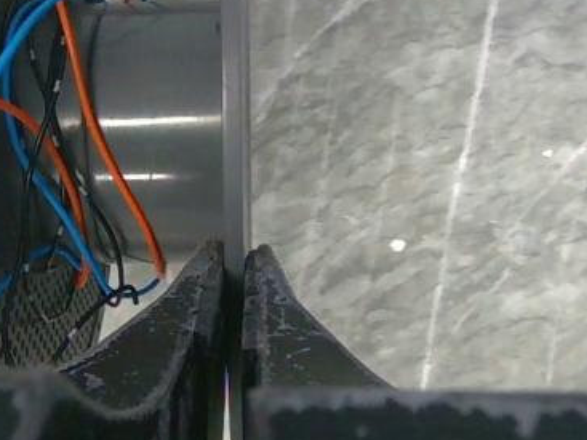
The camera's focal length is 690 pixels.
### Between the spot at column 512, row 296 and the spot at column 50, row 114, which is further from where the shot was taken? Use a full sentence.
Comparing how far the spot at column 50, row 114 and the spot at column 512, row 296 are from the camera, the farther is the spot at column 512, row 296.

### From this vantage point, how far off is the spot at column 511, row 272? Roughly is fine. Use a full sentence.
From the viewpoint of this photo, the spot at column 511, row 272 is 380mm away.

### Quick one: depth of the spot at column 495, row 21? Roughly is fine. Use a full sentence.
The spot at column 495, row 21 is at a depth of 355mm.

### What's the z-distance of the spot at column 309, row 127 from the camera? Roughly is fine. Use a full sentence.
The camera depth at the spot at column 309, row 127 is 338mm.

### If I'm looking through this camera, how far away is the spot at column 295, row 111? Roughly is fine. Use a full sentence.
Seen from the camera, the spot at column 295, row 111 lies at a depth of 335mm.

### Camera-to-spot at column 83, row 200 range? Roughly is fine. Use a full sentence.
The range from the camera to the spot at column 83, row 200 is 196mm.

